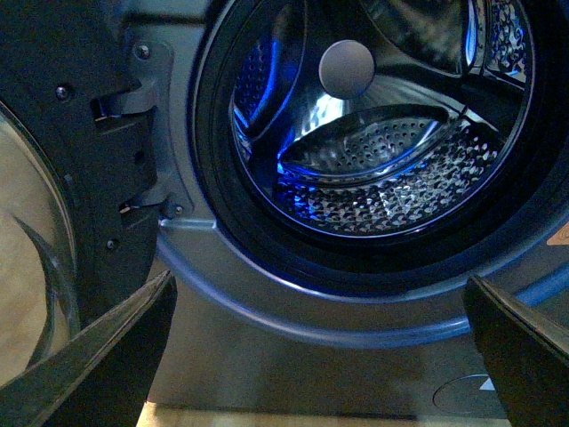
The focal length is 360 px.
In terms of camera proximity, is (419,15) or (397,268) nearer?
(397,268)

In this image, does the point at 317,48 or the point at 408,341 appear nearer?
the point at 408,341

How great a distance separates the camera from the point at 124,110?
0.267 meters

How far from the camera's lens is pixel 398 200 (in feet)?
2.244

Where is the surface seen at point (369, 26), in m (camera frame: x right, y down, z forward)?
(0.155, -0.350, 0.641)

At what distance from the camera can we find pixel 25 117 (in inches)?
7.70

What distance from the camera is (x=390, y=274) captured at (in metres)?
0.409

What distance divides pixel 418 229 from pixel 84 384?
0.440m

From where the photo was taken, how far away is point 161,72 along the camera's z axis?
0.916 feet

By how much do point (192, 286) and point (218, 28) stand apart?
0.856ft

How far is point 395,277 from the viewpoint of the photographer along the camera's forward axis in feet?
1.346

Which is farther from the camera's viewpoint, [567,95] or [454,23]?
[454,23]

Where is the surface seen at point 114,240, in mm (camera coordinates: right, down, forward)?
(-135, 17, 280)

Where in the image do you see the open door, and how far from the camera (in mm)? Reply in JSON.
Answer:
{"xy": [53, 222], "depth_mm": 223}

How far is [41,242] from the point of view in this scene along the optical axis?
21.0 cm

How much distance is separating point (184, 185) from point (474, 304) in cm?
29.0

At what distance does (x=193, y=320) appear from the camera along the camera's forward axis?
43.1cm

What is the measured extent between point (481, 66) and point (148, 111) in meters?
0.652
